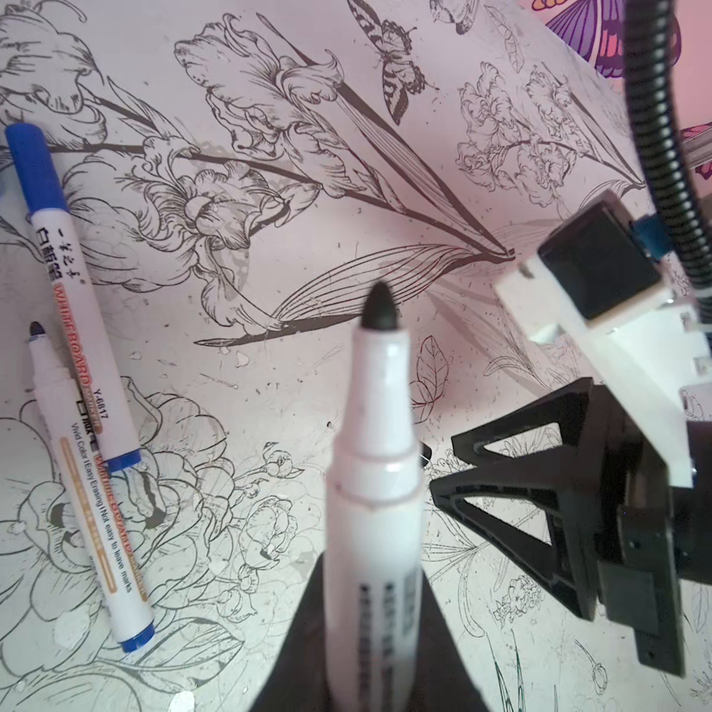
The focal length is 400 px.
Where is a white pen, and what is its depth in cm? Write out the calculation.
Pixel: (78, 458)
Edges: (34, 322), (139, 647)
Apparent span = sqrt((139 - 34)^2 + (647 - 322)^2) = 342 px
Physical span: about 12.6 cm
Distance from the camera = focal length * physical span / apparent span = 400 * 12.6 / 342 = 14.7 cm
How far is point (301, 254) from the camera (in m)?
0.236
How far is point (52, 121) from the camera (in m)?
0.179
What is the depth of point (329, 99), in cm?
26.6
